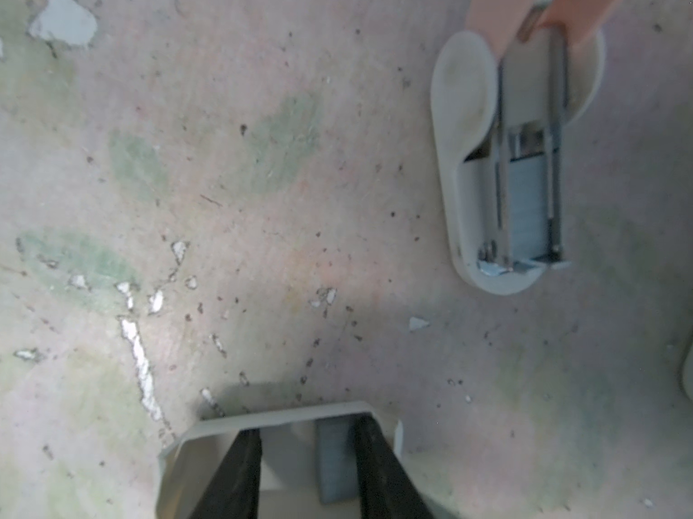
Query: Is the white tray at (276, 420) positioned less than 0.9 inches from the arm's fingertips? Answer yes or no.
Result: yes
